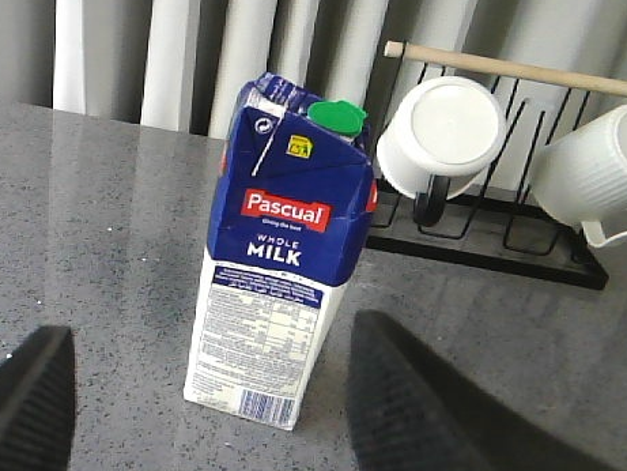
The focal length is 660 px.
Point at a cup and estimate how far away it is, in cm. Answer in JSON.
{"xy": [603, 168], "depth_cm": 55.3}
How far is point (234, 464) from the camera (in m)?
0.39
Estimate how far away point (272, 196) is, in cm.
36.0
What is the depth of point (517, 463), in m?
0.07
